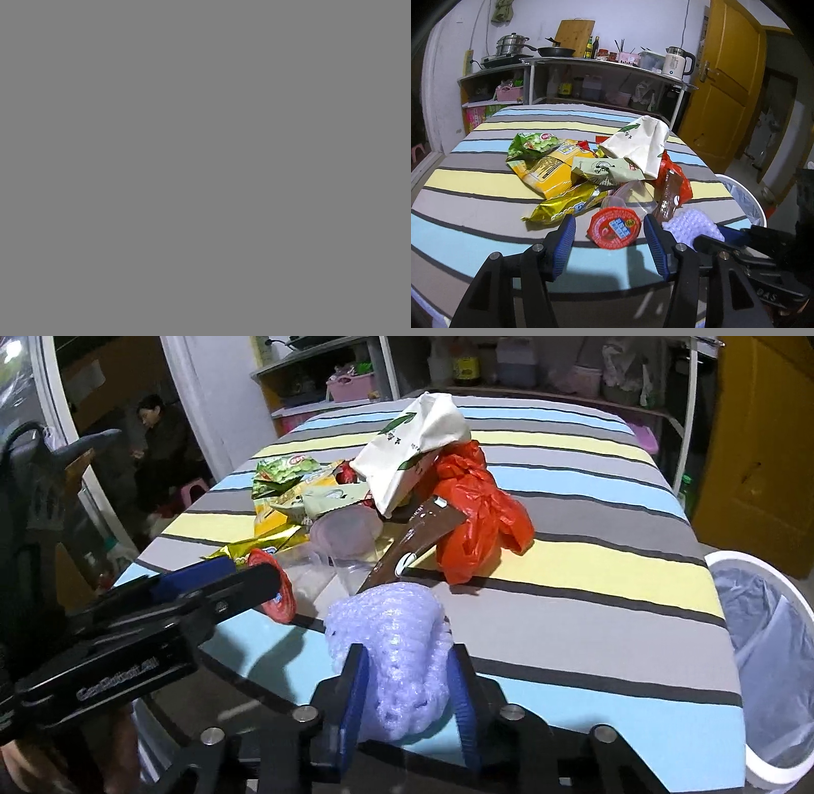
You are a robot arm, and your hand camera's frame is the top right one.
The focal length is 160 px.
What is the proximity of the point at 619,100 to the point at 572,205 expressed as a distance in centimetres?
119.8

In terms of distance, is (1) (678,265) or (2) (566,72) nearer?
(1) (678,265)

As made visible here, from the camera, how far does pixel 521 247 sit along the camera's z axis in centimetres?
11.5

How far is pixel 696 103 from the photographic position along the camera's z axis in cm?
95.6

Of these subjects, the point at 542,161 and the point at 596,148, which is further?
the point at 596,148

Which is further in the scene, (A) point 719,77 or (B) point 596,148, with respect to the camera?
(A) point 719,77

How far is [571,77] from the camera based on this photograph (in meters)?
1.041

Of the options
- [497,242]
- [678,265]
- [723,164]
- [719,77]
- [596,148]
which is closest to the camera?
[678,265]

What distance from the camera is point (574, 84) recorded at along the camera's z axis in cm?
108.1

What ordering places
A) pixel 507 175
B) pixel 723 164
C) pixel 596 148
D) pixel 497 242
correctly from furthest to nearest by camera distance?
pixel 723 164
pixel 596 148
pixel 507 175
pixel 497 242

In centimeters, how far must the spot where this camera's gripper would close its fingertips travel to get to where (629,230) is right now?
2.2

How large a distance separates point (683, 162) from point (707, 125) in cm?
109.1

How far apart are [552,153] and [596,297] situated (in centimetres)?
17.8

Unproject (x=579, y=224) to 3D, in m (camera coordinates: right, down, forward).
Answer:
(-0.033, 0.049, 0.152)

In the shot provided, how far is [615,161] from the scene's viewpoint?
7.60 inches

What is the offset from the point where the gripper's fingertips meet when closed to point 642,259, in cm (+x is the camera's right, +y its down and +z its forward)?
(3.1, 4.5, 0.2)

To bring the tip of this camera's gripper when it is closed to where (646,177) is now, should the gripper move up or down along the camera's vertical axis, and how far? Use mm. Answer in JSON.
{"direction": "up", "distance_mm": 34}

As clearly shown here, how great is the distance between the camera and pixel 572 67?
3.276 ft

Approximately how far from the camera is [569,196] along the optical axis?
0.147 meters

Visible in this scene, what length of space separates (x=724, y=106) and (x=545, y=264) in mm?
1482

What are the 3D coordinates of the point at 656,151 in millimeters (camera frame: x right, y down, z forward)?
(57, -31, 185)

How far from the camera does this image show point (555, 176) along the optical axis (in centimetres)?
17.3

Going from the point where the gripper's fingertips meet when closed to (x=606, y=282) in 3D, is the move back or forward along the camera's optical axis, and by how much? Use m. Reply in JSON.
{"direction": "back", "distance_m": 0.022}

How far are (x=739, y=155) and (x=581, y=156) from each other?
318.0 centimetres

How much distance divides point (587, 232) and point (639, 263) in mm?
57

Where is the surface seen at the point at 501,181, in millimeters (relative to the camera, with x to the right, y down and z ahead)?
(-147, 6, 171)

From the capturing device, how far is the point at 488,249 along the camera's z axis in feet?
0.326
